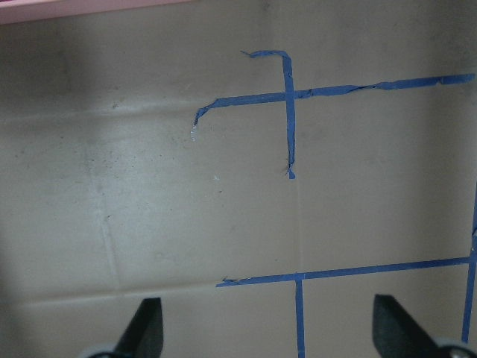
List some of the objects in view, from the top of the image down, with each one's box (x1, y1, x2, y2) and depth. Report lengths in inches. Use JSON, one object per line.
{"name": "blue tape strip", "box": [242, 51, 296, 179], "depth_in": 15.6}
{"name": "blue tape strip", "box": [194, 74, 476, 126], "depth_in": 16.0}
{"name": "blue tape strip", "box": [295, 280, 306, 358], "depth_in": 18.9}

